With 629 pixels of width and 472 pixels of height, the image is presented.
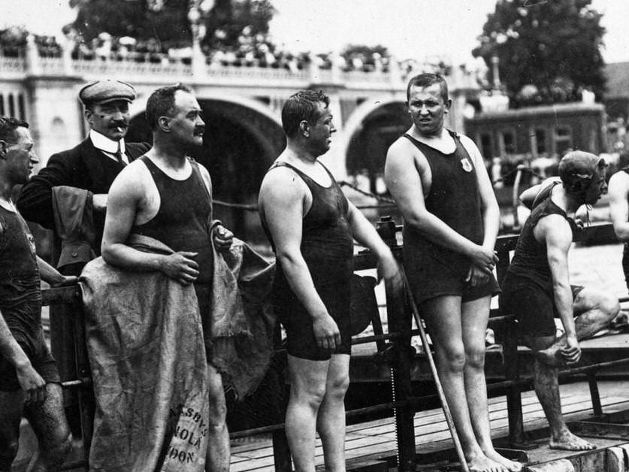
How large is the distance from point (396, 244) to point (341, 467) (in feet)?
4.43

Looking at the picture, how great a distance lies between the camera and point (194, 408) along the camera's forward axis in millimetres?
5141

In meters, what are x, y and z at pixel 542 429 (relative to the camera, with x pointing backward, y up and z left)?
(-7.65, -1.20, -1.41)

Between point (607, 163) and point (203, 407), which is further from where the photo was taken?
point (607, 163)

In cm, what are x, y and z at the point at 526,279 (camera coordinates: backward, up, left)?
(-679, -24, -116)

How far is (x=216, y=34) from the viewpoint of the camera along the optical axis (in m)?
39.6

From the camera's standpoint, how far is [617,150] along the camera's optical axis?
160 ft

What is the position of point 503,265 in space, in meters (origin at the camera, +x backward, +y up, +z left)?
(-7.14, -0.17, -1.09)

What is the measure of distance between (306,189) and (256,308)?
58cm

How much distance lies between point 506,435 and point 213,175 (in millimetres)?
38957

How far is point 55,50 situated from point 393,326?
33.0m

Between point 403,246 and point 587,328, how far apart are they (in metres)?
1.34

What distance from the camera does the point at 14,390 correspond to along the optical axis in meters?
4.79

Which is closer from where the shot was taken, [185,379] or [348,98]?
[185,379]

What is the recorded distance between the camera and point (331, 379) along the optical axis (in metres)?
5.72

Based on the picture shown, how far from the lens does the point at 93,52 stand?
3796cm

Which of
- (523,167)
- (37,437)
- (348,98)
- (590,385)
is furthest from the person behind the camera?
(348,98)

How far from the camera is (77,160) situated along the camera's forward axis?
600cm

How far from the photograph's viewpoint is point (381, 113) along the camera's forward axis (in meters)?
52.4

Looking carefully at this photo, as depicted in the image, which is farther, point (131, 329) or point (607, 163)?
point (607, 163)

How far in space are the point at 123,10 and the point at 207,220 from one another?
35.0m

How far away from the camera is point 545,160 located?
38.8 metres

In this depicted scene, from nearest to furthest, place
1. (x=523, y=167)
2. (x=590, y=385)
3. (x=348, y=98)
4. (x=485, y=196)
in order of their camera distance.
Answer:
(x=485, y=196) → (x=590, y=385) → (x=523, y=167) → (x=348, y=98)
